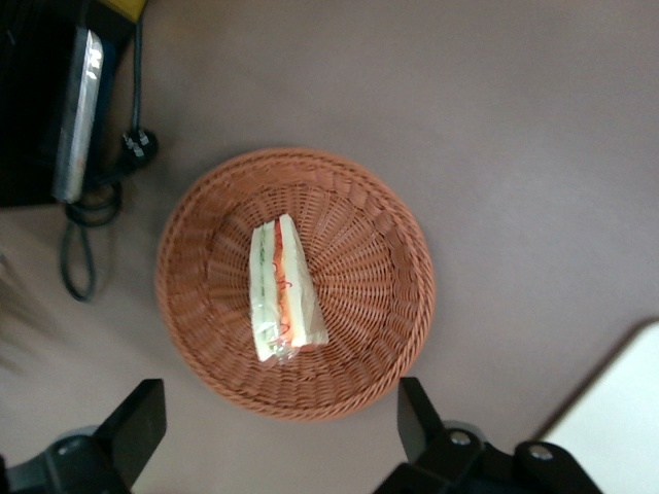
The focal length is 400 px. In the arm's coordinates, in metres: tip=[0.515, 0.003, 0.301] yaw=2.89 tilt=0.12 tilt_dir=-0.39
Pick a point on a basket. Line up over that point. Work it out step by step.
Basket: at (371, 278)
Where the gripper would land: (351, 262)
Offset right in the picture ≈ 0.021 m
Offset up in the picture ≈ -0.019 m
Picture right, in the arm's axes = (cos(yaw), sin(yaw)) = (cos(2.89), sin(2.89)) = (-0.969, 0.249)
Picture up, in the arm's axes = (-sin(yaw), cos(yaw)) = (-0.249, -0.969)
Move = offset right × picture right + offset up × picture up = 0.021 × (-0.969, 0.249) + (-0.019) × (-0.249, -0.969) = (-0.016, 0.024) m
New position = tip + move = (0.515, 0.003) + (-0.016, 0.024) = (0.499, 0.027) m
Distance to move = √((-0.016)² + 0.024²) = 0.029 m
Already lined up (within 0.02 m)? 0.029 ≥ 0.02, so no
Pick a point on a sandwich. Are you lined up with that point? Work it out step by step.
Sandwich: at (283, 293)
Where the gripper would land: (351, 262)
Offset right in the picture ≈ -0.058 m
Offset up in the picture ≈ -0.017 m
Picture right, in the arm's axes = (cos(yaw), sin(yaw)) = (cos(2.89), sin(2.89)) = (-0.969, 0.249)
Picture up, in the arm's axes = (-sin(yaw), cos(yaw)) = (-0.249, -0.969)
Move = offset right × picture right + offset up × picture up = -0.058 × (-0.969, 0.249) + (-0.017) × (-0.249, -0.969) = (0.060, 0.002) m
New position = tip + move = (0.515, 0.003) + (0.060, 0.002) = (0.575, 0.005) m
Distance to move = √(0.060² + 0.002²) = 0.060 m
Lined up (within 0.02 m)? 0.060 ≥ 0.02, so no
